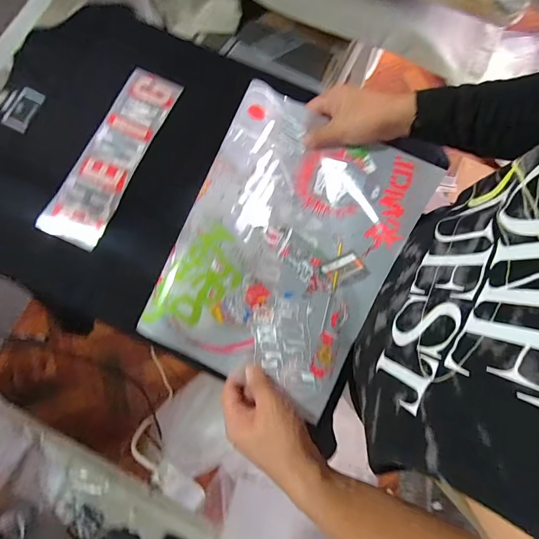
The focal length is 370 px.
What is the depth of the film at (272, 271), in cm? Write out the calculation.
Opposite edges: (301, 103), (176, 353)
Real span ≈ 33.7 cm
Apparent span = √((301 − 176)² + (353 − 103)²) = 280 px
Depth = focal length × real span ÷ apparent span = 370 × 33.7 ÷ 280 = 44.5 cm
